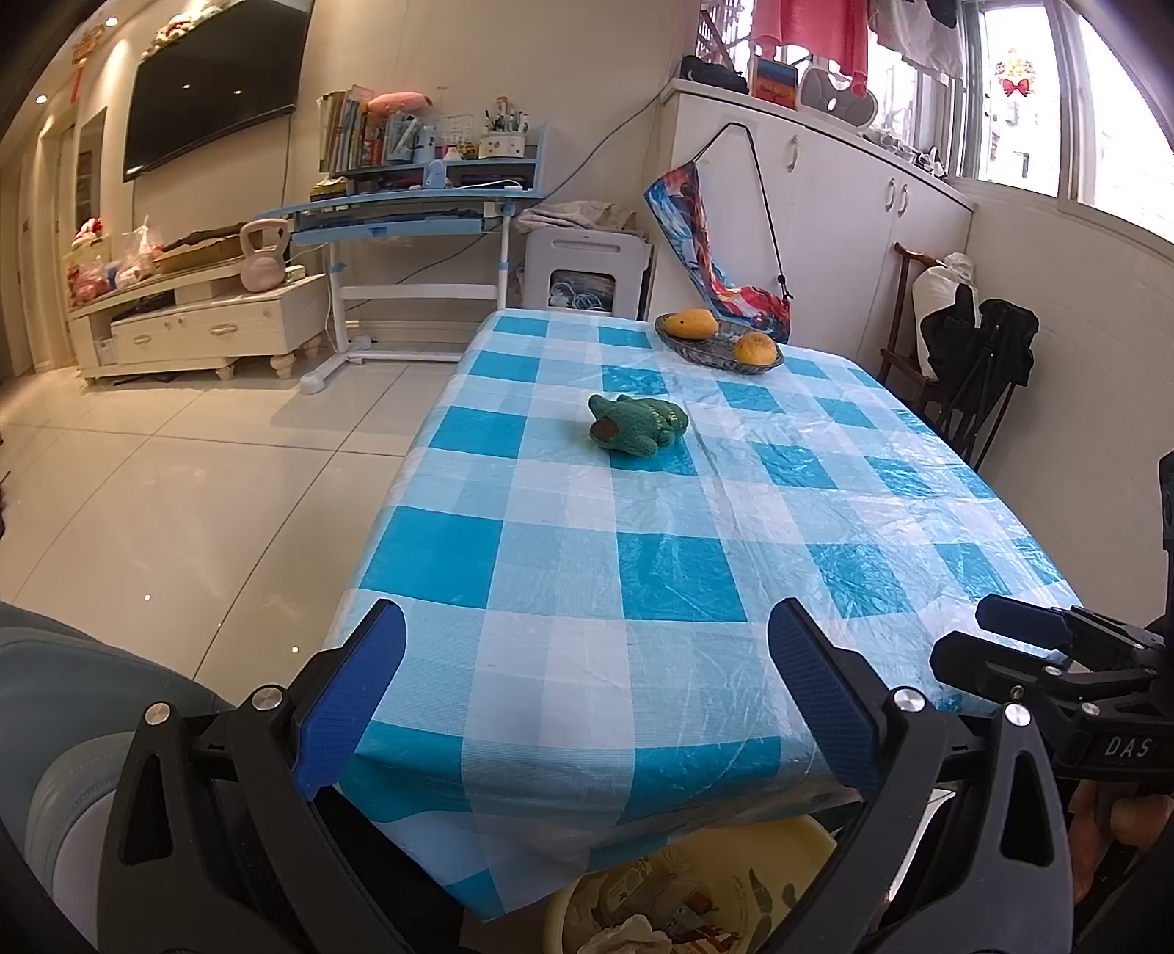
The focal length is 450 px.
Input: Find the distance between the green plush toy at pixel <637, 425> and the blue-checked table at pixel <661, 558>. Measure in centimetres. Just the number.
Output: 9.5
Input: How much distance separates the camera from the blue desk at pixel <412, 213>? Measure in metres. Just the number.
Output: 1.014
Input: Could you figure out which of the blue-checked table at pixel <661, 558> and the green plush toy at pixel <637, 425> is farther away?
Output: green plush toy
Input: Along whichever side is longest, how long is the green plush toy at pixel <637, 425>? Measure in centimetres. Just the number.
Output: 6.2
